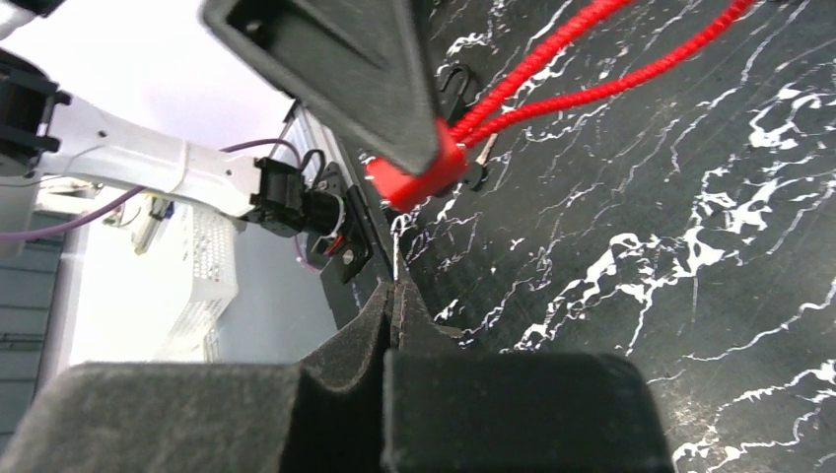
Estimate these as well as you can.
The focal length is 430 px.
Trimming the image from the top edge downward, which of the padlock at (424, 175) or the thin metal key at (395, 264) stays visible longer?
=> The thin metal key.
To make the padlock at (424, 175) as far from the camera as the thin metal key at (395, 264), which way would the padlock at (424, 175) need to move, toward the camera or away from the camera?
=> Away from the camera.
